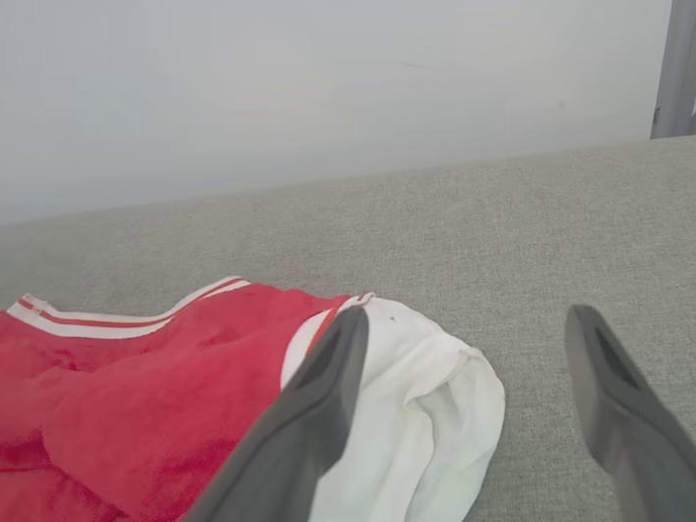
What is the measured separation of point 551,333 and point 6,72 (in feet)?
1.91

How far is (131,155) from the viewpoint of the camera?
23.83 inches

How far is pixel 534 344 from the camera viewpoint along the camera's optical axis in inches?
9.63

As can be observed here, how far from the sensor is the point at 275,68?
0.51 m

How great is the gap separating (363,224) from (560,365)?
16.9cm

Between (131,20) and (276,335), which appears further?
(131,20)

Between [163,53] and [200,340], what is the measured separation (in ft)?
1.17

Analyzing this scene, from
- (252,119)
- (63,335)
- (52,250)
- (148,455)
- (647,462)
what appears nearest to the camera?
(647,462)

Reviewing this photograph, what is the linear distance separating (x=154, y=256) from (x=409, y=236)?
189mm

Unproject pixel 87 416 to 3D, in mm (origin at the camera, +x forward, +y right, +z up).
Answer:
(245, -112, -68)

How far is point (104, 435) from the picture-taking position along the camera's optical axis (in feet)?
0.78

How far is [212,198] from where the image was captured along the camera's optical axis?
1.433ft

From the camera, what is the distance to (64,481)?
0.24 m

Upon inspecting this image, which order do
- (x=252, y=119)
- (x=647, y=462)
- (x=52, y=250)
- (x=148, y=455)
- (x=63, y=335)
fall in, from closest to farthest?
1. (x=647, y=462)
2. (x=148, y=455)
3. (x=63, y=335)
4. (x=52, y=250)
5. (x=252, y=119)

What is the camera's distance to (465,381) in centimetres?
22.6

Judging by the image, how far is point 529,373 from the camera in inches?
9.25

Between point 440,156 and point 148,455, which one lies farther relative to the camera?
point 440,156

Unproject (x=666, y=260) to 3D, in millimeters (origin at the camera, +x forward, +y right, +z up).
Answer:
(256, 185, -1)

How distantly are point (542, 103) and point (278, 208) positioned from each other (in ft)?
1.00

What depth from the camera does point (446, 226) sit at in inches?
12.75

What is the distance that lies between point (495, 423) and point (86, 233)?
36.8 centimetres

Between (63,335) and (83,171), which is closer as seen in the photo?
(63,335)

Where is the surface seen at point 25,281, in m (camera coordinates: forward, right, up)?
(0.418, -0.235, -0.014)
